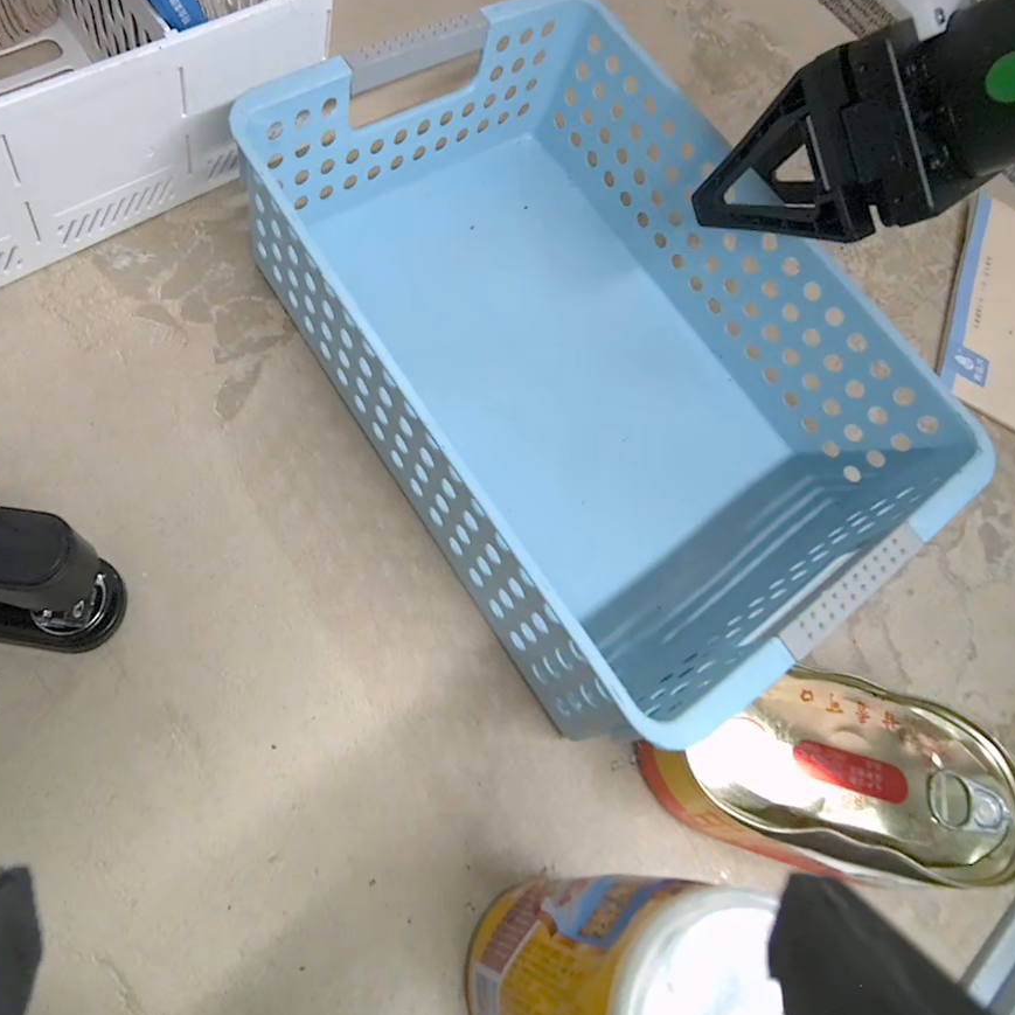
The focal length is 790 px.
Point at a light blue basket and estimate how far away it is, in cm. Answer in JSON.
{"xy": [673, 443], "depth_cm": 40.1}
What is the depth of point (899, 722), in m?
0.320
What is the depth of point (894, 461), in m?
0.368
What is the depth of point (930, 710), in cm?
32.1
